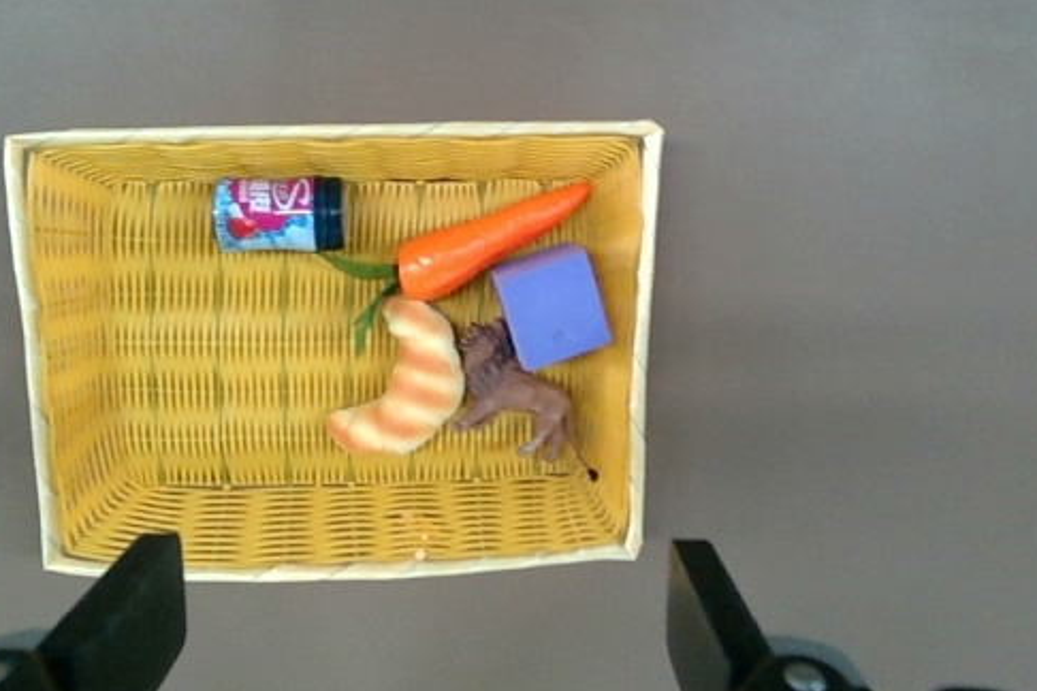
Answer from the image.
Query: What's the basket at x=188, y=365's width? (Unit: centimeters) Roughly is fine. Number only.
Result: 38
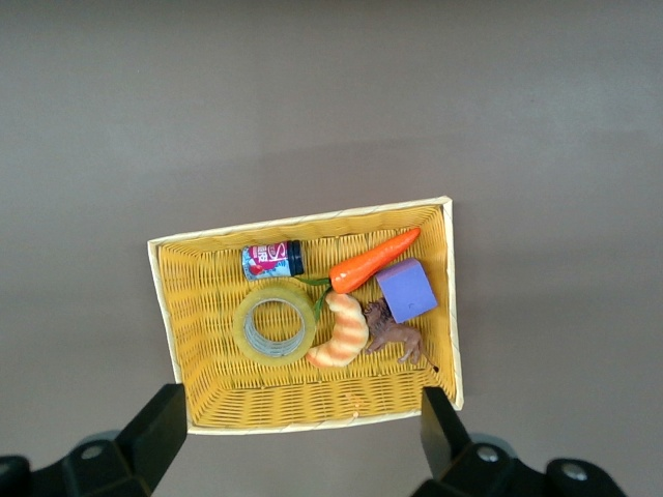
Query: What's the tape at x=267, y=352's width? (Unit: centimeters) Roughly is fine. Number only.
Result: 11
